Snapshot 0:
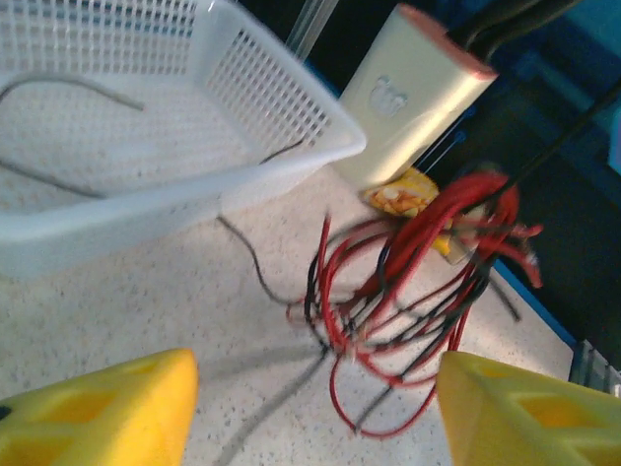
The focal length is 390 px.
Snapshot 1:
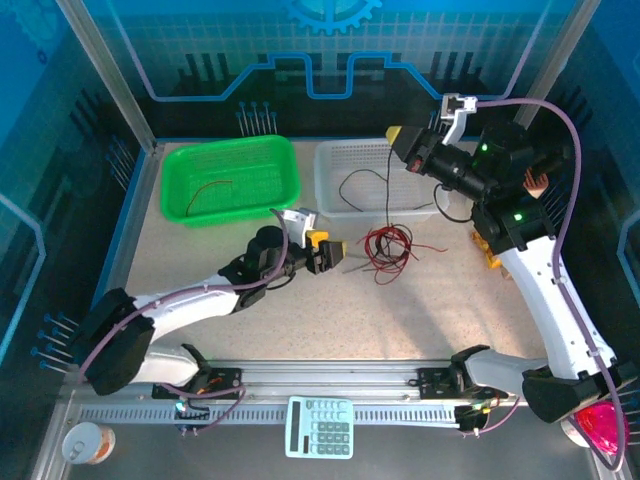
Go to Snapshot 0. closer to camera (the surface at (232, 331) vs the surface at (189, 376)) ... surface at (189, 376)
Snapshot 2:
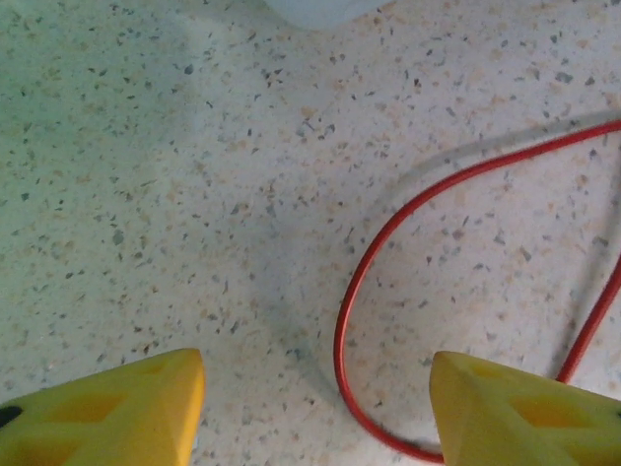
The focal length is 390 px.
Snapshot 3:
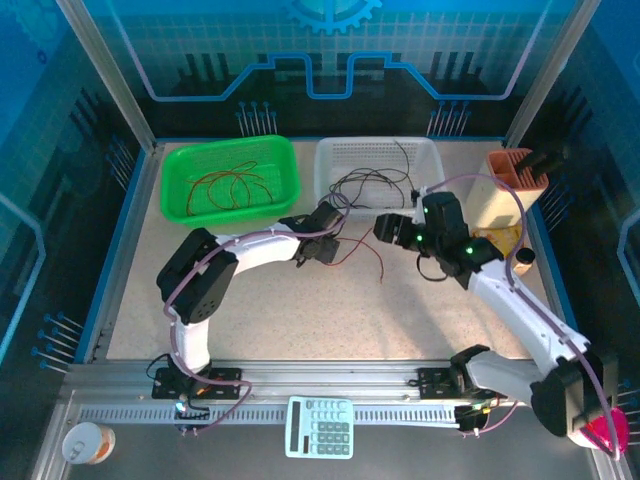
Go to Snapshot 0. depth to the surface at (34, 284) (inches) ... 10
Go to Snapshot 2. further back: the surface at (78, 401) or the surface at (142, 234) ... surface at (142, 234)
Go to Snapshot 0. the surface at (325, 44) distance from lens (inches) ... 29
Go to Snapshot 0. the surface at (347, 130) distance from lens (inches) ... 15
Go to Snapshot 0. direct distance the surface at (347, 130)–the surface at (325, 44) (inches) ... 17
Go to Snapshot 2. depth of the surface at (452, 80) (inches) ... 5
